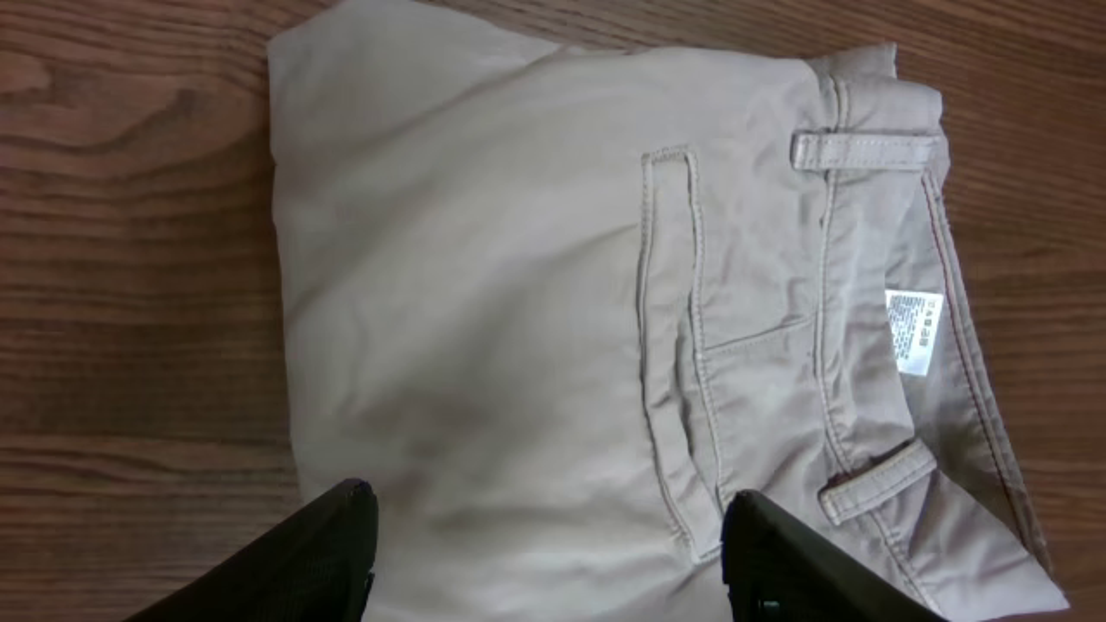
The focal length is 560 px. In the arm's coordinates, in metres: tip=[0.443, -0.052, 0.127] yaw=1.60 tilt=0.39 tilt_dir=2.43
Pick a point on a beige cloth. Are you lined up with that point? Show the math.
Beige cloth: pixel (605, 234)
Where the gripper would land: (481, 379)
Error right in the image ≈ 0.040 m
Error up in the image ≈ 0.044 m
Image right, in the arm's axes = (cos(yaw), sin(yaw)) = (cos(1.60), sin(1.60)) = (-0.029, 1.000)
Image up, in the arm's axes = (-sin(yaw), cos(yaw)) = (-1.000, -0.029)
Move = error right × image right + error up × image up = 0.040 × (-0.029, 1.000) + 0.044 × (-1.000, -0.029) = (-0.045, 0.039) m
Goal = tip + move = (0.443, -0.052) + (-0.045, 0.039) = (0.398, -0.013) m
Distance to move = √((-0.045)² + 0.039²) = 0.060 m
Lined up (within 0.02 m)? 0.060 ≥ 0.02, so no
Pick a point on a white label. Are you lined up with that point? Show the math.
White label: pixel (911, 304)
Where the gripper would land: (481, 379)
Error right in the image ≈ 0.185 m
Error up in the image ≈ 0.014 m
Image right, in the arm's axes = (cos(yaw), sin(yaw)) = (cos(1.60), sin(1.60)) = (-0.029, 1.000)
Image up, in the arm's axes = (-sin(yaw), cos(yaw)) = (-1.000, -0.029)
Move = error right × image right + error up × image up = 0.185 × (-0.029, 1.000) + 0.014 × (-1.000, -0.029) = (-0.019, 0.185) m
Goal = tip + move = (0.443, -0.052) + (-0.019, 0.185) = (0.424, 0.133) m
Distance to move = √((-0.019)² + 0.185²) = 0.186 m
Lined up (within 0.02 m)? 0.186 ≥ 0.02, so no
